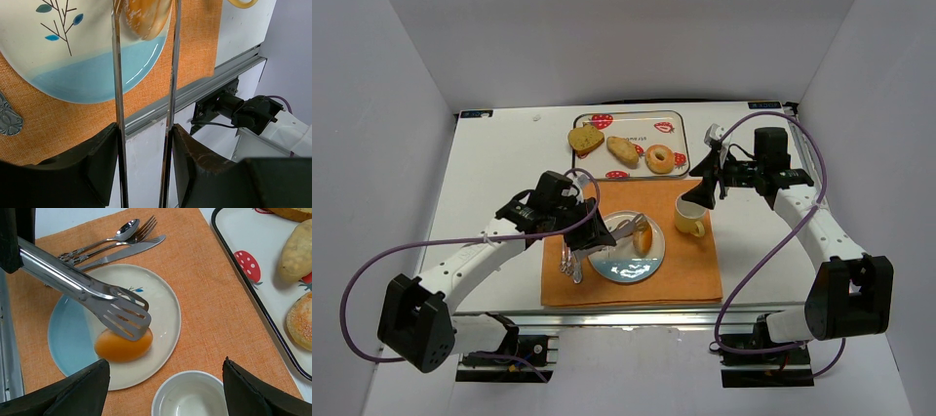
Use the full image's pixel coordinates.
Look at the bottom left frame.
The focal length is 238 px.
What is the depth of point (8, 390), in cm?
36.0
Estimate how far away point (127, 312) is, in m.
0.282
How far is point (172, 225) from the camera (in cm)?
42.6
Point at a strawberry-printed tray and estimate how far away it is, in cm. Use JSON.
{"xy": [266, 302], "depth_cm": 36.9}
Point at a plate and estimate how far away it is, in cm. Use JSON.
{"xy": [157, 299], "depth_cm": 37.7}
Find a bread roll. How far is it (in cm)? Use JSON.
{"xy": [122, 346], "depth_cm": 30.7}
